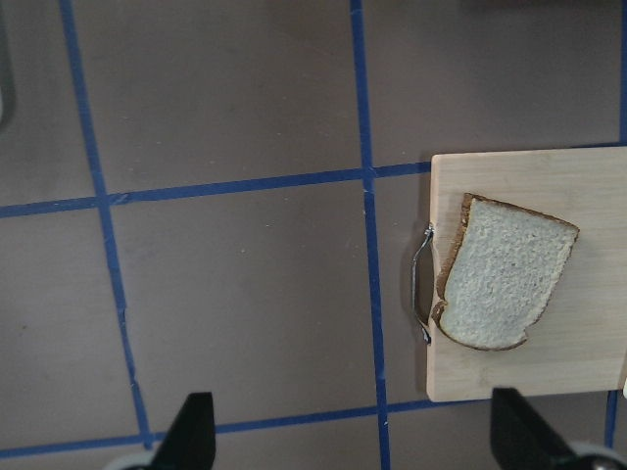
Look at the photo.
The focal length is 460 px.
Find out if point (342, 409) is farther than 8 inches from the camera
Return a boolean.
True

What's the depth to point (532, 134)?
Point (532, 134) sits about 16.1 inches away.

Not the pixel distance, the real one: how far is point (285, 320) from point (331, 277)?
Roughly 2.4 inches.

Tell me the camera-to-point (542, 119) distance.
Close to 16.0 inches.

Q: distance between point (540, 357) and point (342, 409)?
I get 7.9 inches.

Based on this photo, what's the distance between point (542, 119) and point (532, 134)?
About 0.6 inches, straight-line.

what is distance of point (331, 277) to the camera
Close to 16.9 inches.

